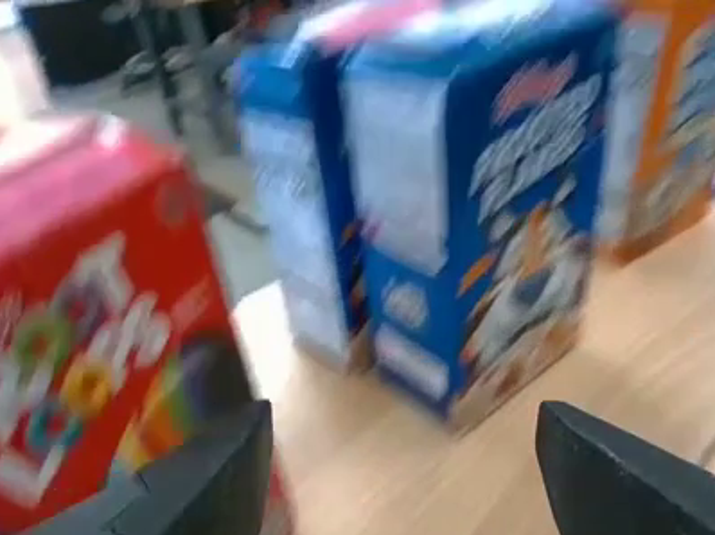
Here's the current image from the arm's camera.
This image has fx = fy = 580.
[INFO] fingertips to the red box at (9,342): 3 inches to the left, then 1 inch up, then 0 inches back
[INFO] TCP lateral offset to the orange box at (688,38): 4 inches to the right
[INFO] camera-to-orange box at (688,38) distance: 8 inches
[INFO] lateral correction for the blue box at (473,90): Right
[INFO] fingertips to the blue box at (473,90) along approach axis: 2 inches
[INFO] TCP vertical move in camera frame for the orange box at (688,38): Up
